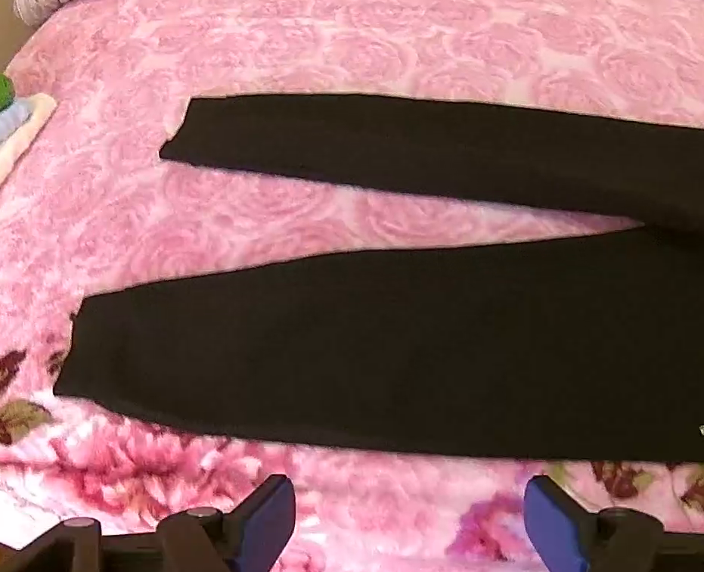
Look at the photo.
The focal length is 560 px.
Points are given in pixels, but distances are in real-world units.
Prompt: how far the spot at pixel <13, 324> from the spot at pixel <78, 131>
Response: about 12.8 inches

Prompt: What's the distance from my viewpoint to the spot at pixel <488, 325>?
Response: about 17.3 inches

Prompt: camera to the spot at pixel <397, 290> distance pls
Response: about 18.6 inches

